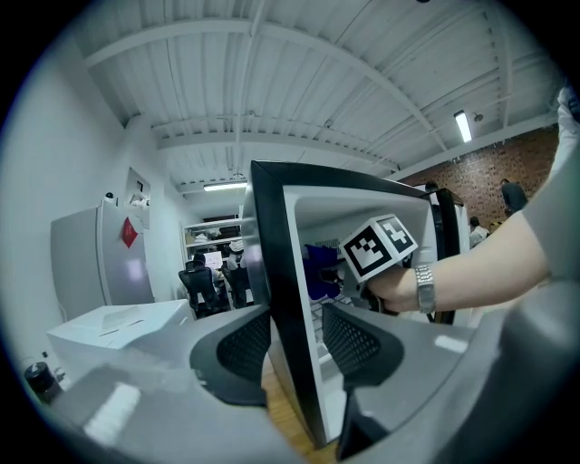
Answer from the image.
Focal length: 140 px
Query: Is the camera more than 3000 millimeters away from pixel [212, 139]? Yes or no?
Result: No.
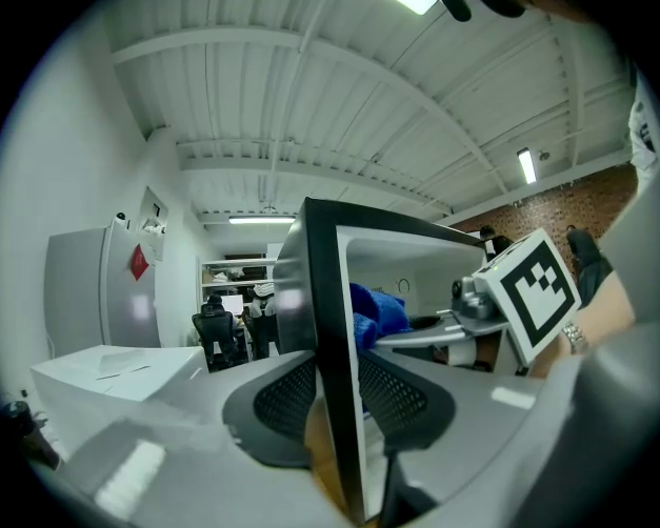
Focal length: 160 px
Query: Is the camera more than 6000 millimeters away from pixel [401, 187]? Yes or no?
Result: No.
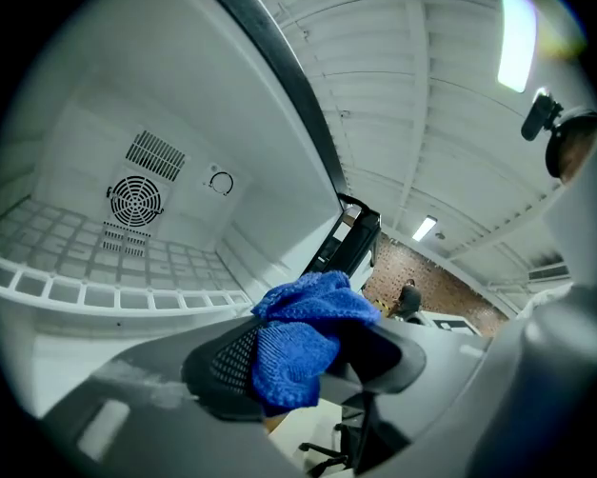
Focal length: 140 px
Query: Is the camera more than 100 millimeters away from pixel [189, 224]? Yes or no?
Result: Yes.
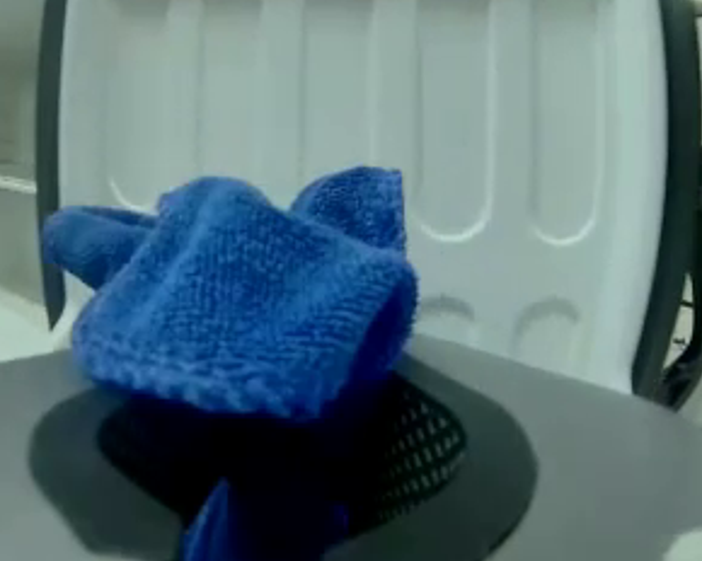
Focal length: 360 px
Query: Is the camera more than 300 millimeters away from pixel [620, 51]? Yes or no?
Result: No.
